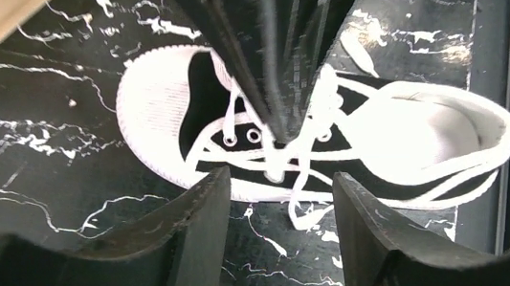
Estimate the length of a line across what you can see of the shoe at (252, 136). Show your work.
True size: about 23.5 cm
Opposite edges: (117, 113), (495, 178)
Size in the image = sqrt((495 - 117)^2 + (178 - 113)^2) = 384 px
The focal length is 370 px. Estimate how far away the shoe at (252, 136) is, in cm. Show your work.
Depth = focal length * true size / size in the image = 370 * 23.5 / 384 = 22.6 cm
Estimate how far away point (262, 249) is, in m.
0.257
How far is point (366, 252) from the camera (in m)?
0.089
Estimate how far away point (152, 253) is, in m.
0.067
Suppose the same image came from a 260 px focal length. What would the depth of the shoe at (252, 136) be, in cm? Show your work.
Depth = focal length * true size / size in the image = 260 * 23.5 / 384 = 15.9 cm
